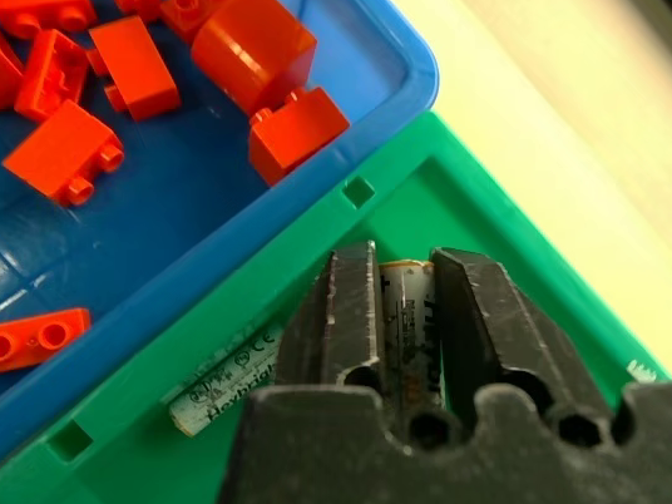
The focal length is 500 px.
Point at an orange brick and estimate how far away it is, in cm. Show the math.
Pixel: (126, 54)
Edge pixels: (112, 79), (159, 55)
Span in the image = √((159 - 112)² + (79 - 55)²) = 53 px
Real span ≈ 1.9 cm
Depth = focal length × real span / span in the image = 500 × 1.9 / 53 = 17.9 cm
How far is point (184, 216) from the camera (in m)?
0.179
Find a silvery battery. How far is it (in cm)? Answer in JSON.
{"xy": [247, 367], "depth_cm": 16.5}
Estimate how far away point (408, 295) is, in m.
0.105
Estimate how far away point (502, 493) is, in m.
0.050
